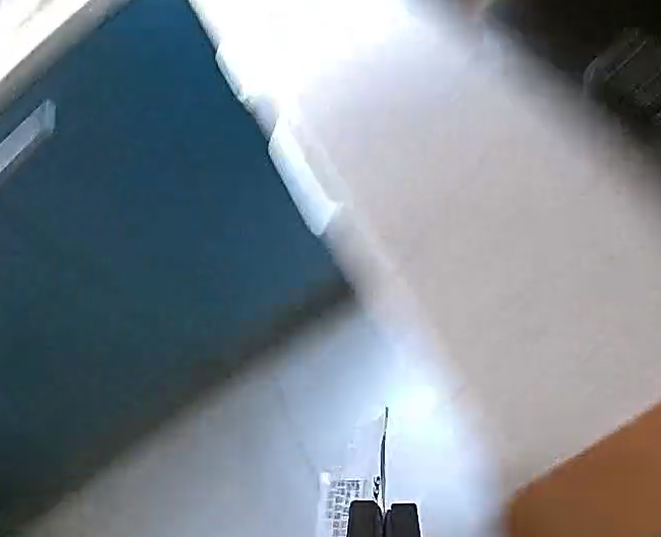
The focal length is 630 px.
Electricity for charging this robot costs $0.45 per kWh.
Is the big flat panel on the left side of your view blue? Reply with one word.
Yes
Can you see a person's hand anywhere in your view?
No, there is no person's hand in view.
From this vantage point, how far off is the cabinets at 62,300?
92.0 centimetres
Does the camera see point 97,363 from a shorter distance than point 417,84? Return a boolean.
False
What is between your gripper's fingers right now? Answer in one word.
Packet
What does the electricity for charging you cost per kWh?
$0.45 per kWh
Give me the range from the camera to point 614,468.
14.6 centimetres
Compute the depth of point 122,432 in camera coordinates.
119.3 centimetres
